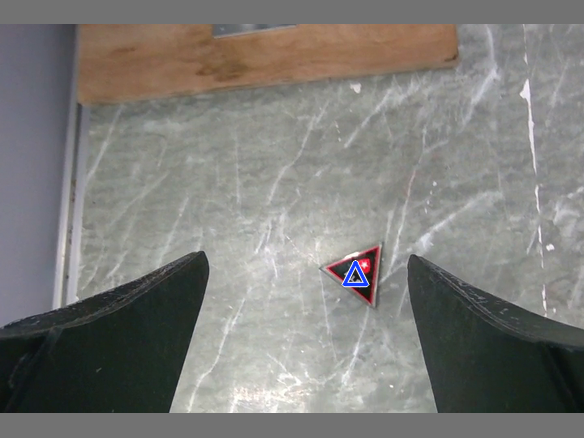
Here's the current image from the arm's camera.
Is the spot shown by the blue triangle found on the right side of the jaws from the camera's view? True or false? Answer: true
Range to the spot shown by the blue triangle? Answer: Roughly 357 millimeters from the viewpoint.
